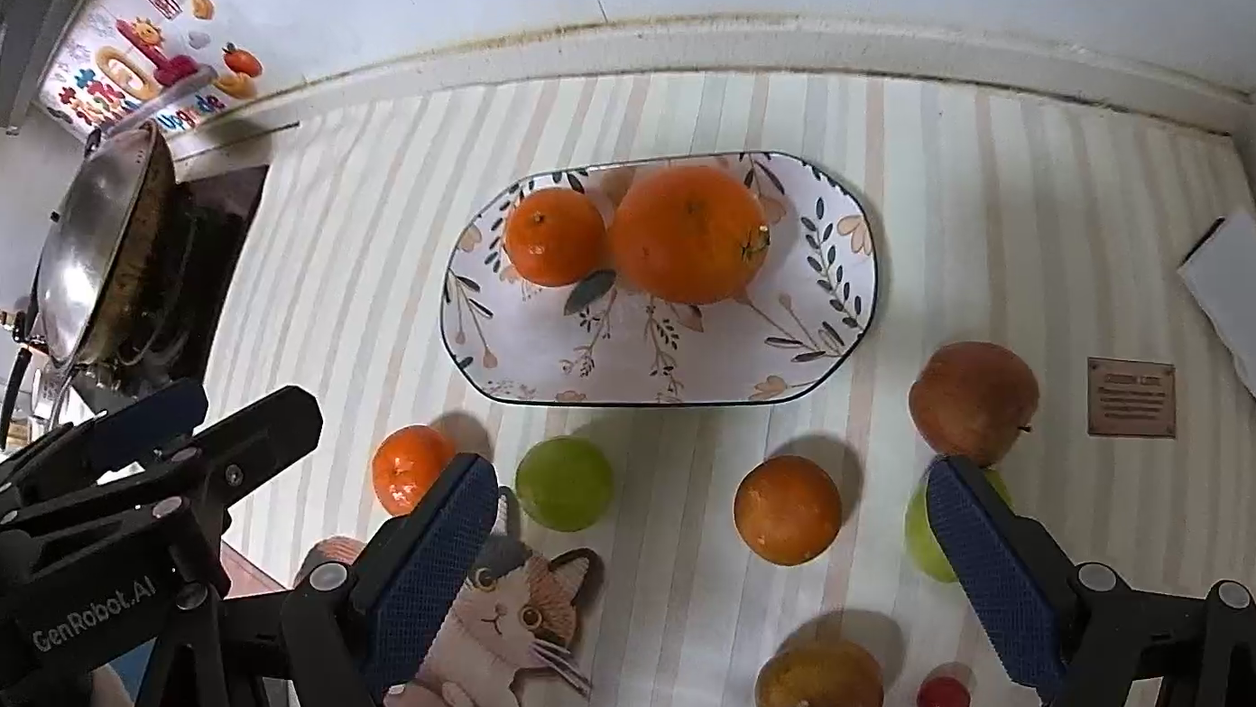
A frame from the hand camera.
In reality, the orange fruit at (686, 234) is 7.9 cm wide.
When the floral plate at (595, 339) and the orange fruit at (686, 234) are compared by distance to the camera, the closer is the orange fruit.
